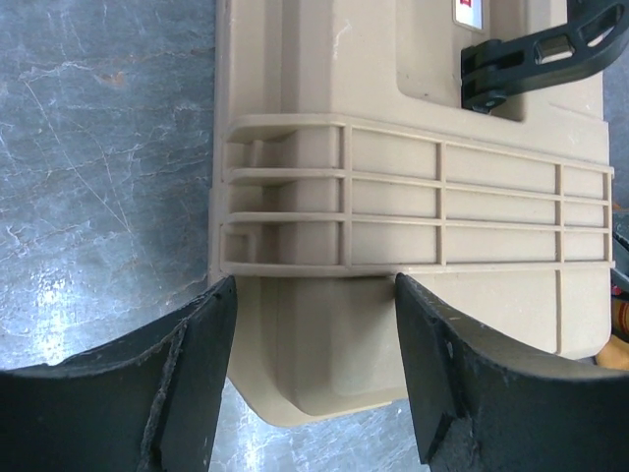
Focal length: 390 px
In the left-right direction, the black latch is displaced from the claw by 115 mm to the right.
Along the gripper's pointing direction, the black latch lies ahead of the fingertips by 94 mm.
